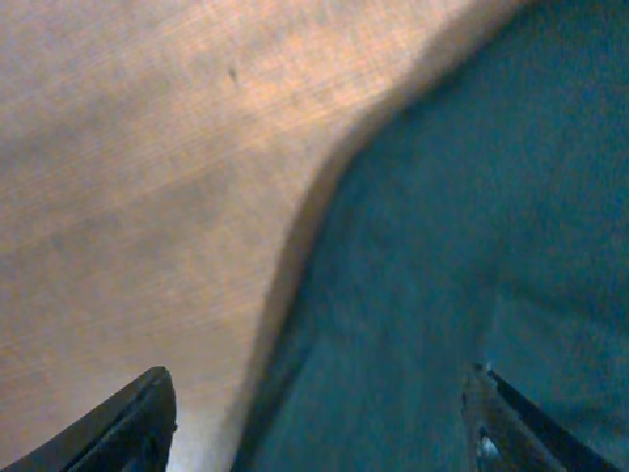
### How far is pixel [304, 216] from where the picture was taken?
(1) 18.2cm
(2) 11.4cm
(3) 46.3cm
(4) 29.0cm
(1)

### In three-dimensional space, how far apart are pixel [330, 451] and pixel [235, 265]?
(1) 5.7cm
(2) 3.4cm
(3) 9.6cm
(3)

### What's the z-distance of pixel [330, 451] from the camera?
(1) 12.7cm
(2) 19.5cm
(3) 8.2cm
(2)

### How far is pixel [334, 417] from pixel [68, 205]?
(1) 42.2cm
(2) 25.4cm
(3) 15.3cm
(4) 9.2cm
(3)

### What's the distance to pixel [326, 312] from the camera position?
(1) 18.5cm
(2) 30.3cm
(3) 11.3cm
(1)

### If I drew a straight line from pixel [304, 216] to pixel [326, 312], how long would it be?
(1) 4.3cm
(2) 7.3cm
(1)

